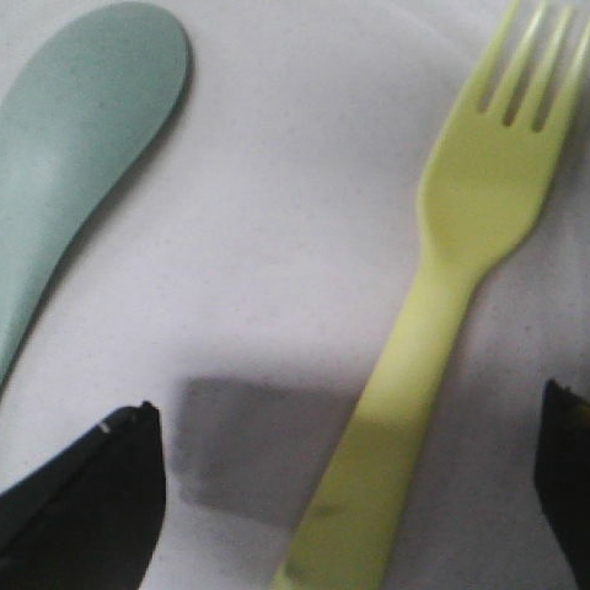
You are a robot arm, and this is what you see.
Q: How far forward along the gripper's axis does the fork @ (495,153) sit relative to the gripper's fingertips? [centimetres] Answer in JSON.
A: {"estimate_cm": 2.8}
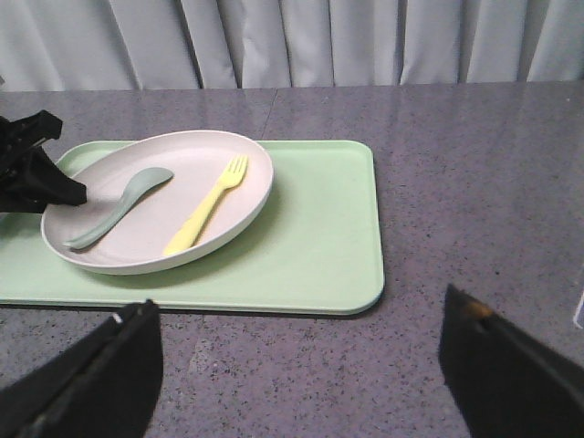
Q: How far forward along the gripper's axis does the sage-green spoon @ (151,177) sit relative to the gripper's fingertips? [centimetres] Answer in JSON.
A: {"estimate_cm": 36.7}
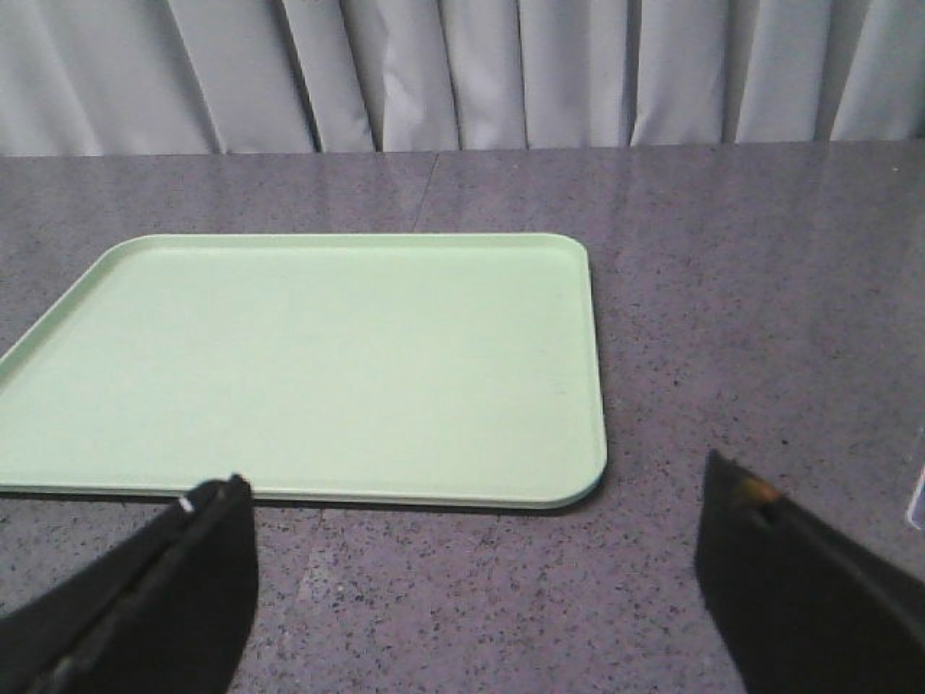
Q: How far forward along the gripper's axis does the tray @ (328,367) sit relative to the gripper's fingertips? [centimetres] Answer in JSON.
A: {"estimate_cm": 30.4}
